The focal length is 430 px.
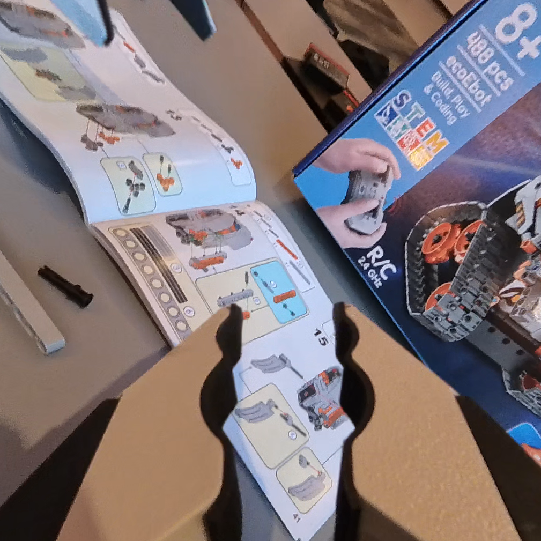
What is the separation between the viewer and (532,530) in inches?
2.28

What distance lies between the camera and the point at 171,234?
9.60 inches

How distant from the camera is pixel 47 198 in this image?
228 mm

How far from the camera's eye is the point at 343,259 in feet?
1.108

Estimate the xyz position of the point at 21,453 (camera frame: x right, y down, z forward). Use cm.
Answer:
(-8.8, 6.7, 14.9)

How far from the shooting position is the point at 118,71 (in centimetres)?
32.3

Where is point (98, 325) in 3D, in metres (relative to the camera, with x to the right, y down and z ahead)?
(-0.076, 0.027, 0.197)

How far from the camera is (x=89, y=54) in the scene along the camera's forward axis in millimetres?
317

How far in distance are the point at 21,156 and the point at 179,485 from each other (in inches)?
8.57

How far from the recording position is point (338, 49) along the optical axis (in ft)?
2.072

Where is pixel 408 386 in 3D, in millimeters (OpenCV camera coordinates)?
(31, 27, 92)

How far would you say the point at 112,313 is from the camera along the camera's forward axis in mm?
205

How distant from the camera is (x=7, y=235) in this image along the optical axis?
203 millimetres
